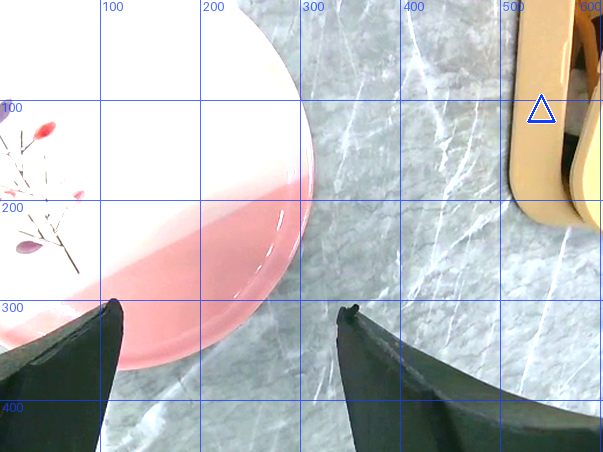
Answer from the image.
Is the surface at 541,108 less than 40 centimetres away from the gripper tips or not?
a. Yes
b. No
a

